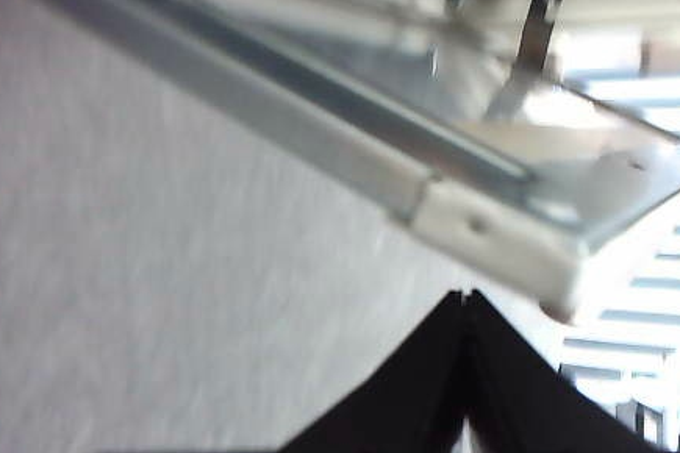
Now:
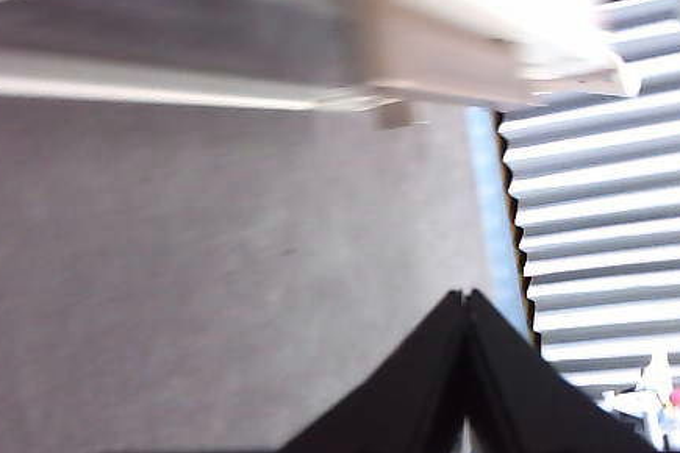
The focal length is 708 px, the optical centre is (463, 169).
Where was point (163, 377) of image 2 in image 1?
[264, 320]
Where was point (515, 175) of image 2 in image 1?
hidden
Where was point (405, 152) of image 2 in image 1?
hidden
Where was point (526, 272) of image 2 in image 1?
hidden
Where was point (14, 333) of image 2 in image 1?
[126, 254]
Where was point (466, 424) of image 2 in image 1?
on the gripper
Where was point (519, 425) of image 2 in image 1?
on the gripper
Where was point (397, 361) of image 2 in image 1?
on the gripper
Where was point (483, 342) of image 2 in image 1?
on the gripper
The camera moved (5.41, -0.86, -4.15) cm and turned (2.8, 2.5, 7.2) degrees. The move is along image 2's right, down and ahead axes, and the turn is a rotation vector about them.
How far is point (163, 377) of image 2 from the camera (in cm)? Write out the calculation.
Same point in image 1: (264, 320)
Lens distortion: small
Without the rotation = (264, 320) rotated by (-2.8, -2.5, -7.2) degrees = (251, 385)
Parallax in x = 251 − 163 = 88 px
Pixels from centre = 251 − 463 = -212 px
Depth = (focal length × move right − pixels from centre × move ahead) / parallax = (708 × 5.41 − (-212) × (-4.15)) / 88 = (3830.28 − 879.8) / 88 = 2950.48 / 88 = 33.5 cm
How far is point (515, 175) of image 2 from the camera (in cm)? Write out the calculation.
Same point in image 1: hidden, so can't triangulate
Estimated depth ≈ 307.3 cm
